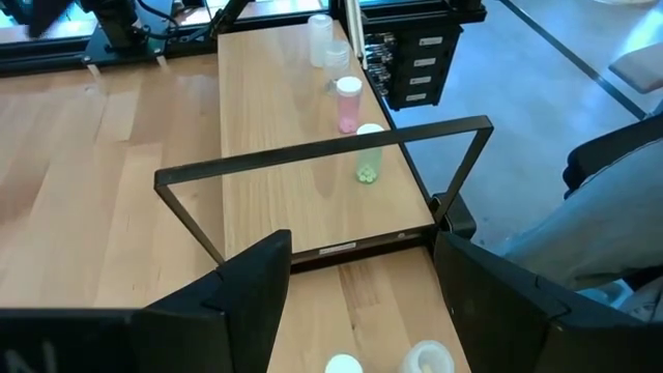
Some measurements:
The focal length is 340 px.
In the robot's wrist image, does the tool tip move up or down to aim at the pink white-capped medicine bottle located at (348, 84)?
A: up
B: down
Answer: A
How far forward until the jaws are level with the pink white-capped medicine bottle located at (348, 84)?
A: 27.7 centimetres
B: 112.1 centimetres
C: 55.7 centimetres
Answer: A
